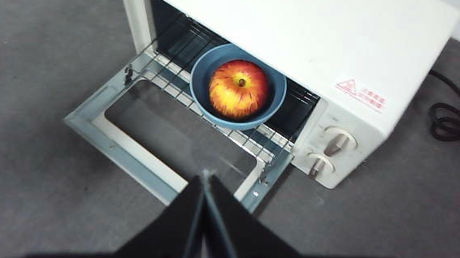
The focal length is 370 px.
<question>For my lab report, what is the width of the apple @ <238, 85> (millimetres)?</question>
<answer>Around 72 millimetres, I'd say.</answer>
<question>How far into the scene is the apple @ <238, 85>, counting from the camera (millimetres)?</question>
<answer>I'd say 439 millimetres.</answer>
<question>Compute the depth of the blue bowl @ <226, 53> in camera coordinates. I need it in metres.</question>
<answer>Looks like 0.481 metres.</answer>
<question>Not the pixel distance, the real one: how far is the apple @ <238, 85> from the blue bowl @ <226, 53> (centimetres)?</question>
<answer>Just about 6.4 centimetres.</answer>
